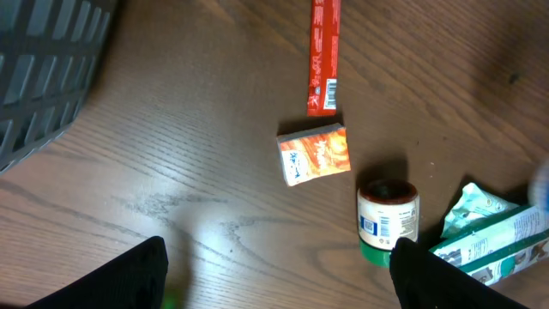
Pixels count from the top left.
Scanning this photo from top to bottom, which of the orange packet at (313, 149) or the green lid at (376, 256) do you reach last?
the green lid
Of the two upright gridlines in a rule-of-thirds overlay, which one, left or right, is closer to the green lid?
right
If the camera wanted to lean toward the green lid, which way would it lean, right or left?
right
